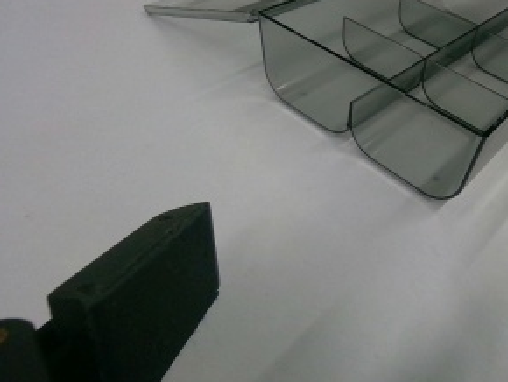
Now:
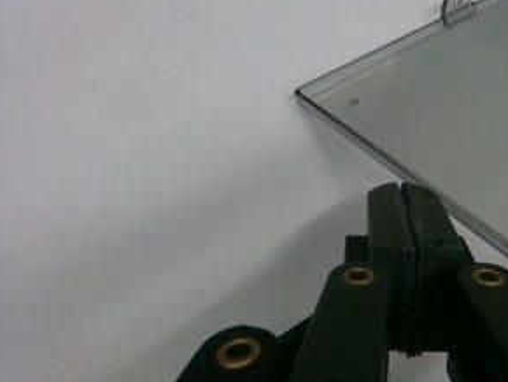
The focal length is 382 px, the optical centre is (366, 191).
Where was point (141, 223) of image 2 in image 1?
[49, 57]
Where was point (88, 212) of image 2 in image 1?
[18, 54]
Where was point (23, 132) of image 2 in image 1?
out of view
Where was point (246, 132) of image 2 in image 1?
[116, 27]
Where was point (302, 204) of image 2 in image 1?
[144, 49]
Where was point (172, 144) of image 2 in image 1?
[71, 32]
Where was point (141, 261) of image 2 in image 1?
[48, 69]
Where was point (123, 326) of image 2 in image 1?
[36, 88]
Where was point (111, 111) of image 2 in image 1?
[33, 21]
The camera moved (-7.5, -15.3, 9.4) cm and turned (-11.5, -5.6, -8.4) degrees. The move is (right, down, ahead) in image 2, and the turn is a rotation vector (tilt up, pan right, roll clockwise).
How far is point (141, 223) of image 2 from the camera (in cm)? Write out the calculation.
Same point in image 1: (49, 57)
Lens distortion: small
Corrected for the turn = (49, 57) rotated by (11.5, 5.6, 8.4) degrees = (107, -68)
Shift in y = -68 - 223 = -291 px
Pixels from centre = -68 - 191 = -259 px
Depth = (focal length · move down - pixels from centre · move ahead) / shift = (382 · (-15.3) - (-259) · 9.4) / (-291) = (-5844.6 - (-2434.6)) / (-291) = -3410 / (-291) = 11.7 cm
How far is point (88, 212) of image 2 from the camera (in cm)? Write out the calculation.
Same point in image 1: (18, 54)
Lens distortion: small
Corrected for the turn = (18, 54) rotated by (11.5, 5.6, 8.4) degrees = (77, -75)
Shift in y = -75 - 212 = -287 px
Pixels from centre = -75 - 191 = -266 px
Depth = (focal length · move down - pixels from centre · move ahead) / shift = (382 · (-15.3) - (-266) · 9.4) / (-287) = (-5844.6 - (-2500.4)) / (-287) = -3344.2 / (-287) = 11.7 cm
